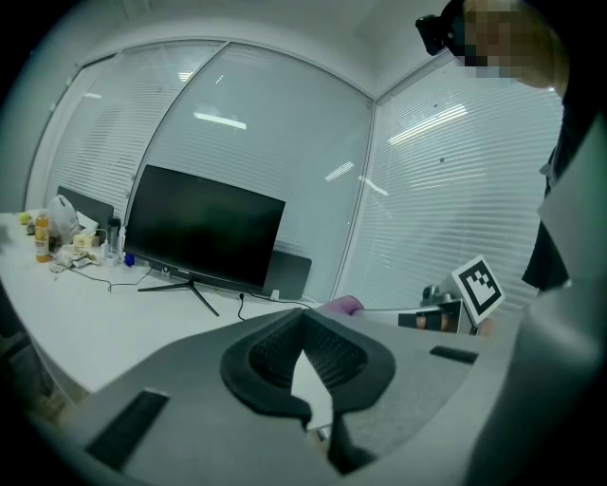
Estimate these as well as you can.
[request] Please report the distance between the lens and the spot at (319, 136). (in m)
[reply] About 0.741m
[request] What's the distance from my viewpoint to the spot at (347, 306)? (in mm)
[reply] About 174mm
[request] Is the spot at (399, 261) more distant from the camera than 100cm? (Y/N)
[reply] N
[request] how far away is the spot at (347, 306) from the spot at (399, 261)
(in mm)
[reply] About 522mm
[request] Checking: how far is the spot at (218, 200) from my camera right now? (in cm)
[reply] About 47.1cm
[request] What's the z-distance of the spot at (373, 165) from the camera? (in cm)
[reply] About 82.0cm
